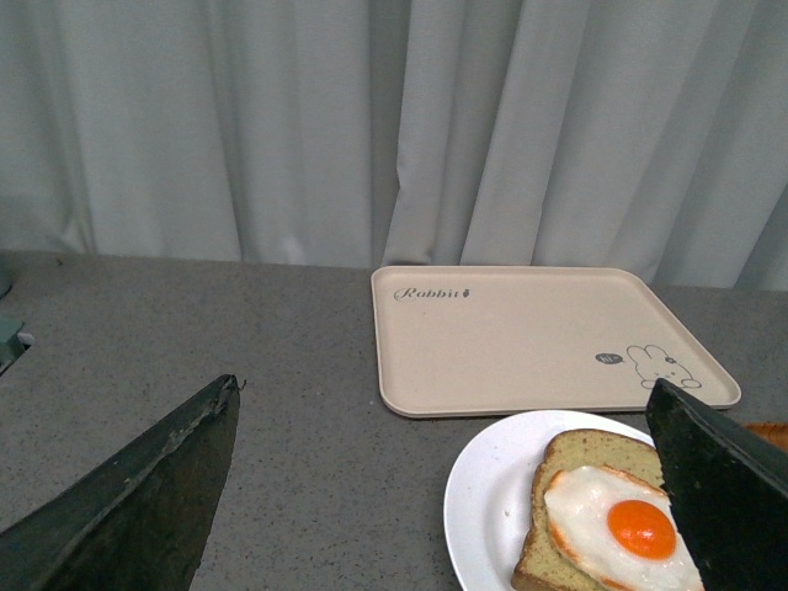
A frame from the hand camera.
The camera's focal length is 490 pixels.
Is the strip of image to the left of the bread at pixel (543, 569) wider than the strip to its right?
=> Yes.
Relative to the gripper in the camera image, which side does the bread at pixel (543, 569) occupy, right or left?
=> Right.
